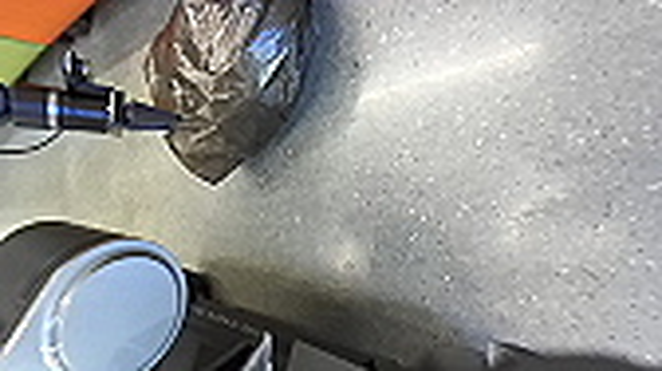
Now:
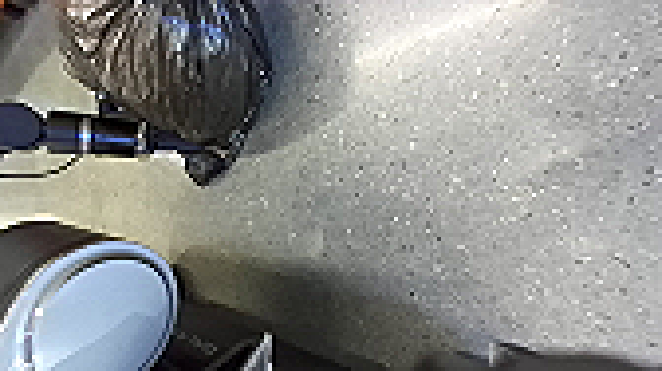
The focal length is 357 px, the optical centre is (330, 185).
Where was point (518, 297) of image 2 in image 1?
[511, 302]
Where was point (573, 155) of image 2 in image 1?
[553, 192]
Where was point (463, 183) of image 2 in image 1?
[469, 210]
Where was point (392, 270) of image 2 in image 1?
[408, 279]
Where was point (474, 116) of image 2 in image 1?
[479, 158]
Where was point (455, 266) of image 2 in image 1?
[461, 276]
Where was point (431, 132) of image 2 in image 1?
[445, 168]
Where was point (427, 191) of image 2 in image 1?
[440, 215]
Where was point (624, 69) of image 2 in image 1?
[589, 131]
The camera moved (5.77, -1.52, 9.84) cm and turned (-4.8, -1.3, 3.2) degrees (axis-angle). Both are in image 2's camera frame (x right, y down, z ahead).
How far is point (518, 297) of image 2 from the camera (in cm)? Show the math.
Match in image 1: (511, 302)
Lens distortion: small
Corrected for the turn = (511, 302) rotated by (4.8, 1.3, -3.2) degrees = (522, 261)
Shift in y = 261 - 297 = -36 px
Pixels from centre = 261 - 185 = 76 px
Depth = (focal length · move down - pixels from centre · move ahead) / shift = (357 · (-1.52) - 76 · 9.84) / (-36) = (-542.64 - 747.84) / (-36) = -1290.48 / (-36) = 35.8 cm
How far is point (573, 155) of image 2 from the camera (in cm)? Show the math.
Match in image 1: (553, 192)
Lens distortion: small
Corrected for the turn = (553, 192) rotated by (4.8, 1.3, -3.2) degrees = (564, 149)
Shift in x = 564 - 573 = -9 px, too small to triangulate
Estimated depth ≈ 31.5 cm
